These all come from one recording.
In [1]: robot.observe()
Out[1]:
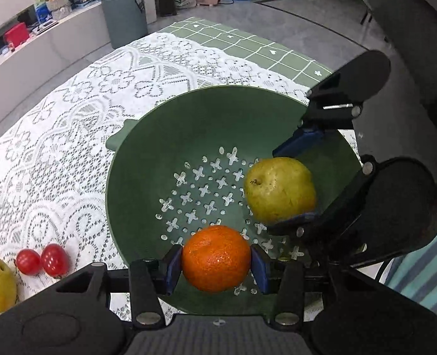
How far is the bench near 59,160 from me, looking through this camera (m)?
0.265 metres.

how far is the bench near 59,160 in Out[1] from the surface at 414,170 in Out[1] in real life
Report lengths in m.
0.355 metres.

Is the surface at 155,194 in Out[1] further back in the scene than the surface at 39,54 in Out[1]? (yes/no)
No.

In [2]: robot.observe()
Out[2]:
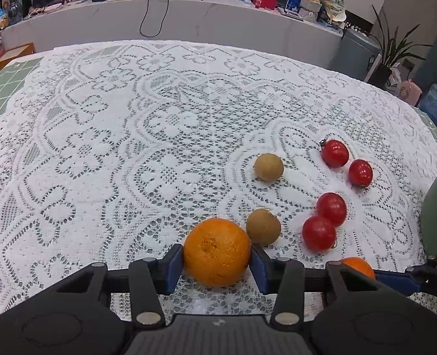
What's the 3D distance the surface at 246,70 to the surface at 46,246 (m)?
0.362 metres.

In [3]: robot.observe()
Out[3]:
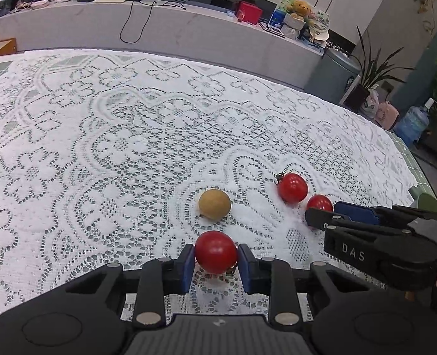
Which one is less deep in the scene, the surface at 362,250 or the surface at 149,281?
The surface at 149,281.

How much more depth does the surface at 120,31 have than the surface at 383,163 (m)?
0.726 metres.

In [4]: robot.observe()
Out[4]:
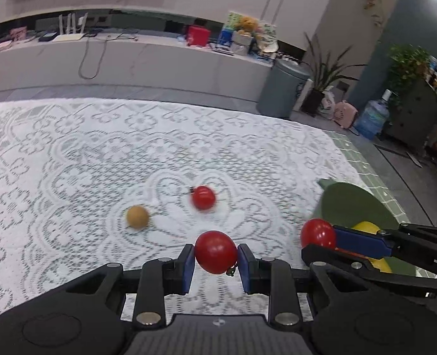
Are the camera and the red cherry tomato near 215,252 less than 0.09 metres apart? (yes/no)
No.

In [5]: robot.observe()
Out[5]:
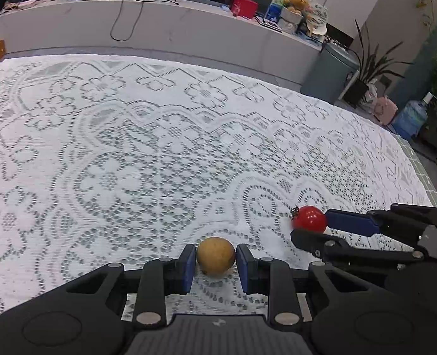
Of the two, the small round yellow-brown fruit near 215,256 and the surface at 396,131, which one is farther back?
The surface at 396,131.

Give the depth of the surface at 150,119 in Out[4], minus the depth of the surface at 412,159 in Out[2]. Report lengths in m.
0.123 metres.

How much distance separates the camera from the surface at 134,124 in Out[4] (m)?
0.415 metres.

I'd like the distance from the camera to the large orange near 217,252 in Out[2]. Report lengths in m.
0.132 metres.

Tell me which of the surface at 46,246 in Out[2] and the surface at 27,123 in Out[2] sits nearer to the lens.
The surface at 46,246 in Out[2].

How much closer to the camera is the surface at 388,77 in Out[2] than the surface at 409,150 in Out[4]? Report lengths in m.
1.129 metres.

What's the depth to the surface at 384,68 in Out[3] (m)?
1.379 metres.

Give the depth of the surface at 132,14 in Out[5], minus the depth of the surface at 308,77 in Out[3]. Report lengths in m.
-0.469 metres.

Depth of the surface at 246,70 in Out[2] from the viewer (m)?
0.356 metres.

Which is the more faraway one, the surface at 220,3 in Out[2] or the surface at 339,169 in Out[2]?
The surface at 220,3 in Out[2].

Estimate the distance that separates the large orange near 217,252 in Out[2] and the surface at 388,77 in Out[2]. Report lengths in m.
2.150 metres.

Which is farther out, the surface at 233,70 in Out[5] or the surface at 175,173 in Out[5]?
The surface at 233,70 in Out[5].

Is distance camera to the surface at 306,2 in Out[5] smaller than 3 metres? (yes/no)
Yes.

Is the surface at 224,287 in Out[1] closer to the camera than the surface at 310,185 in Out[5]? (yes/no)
Yes.

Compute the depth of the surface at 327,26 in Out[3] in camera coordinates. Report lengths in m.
1.328 metres.

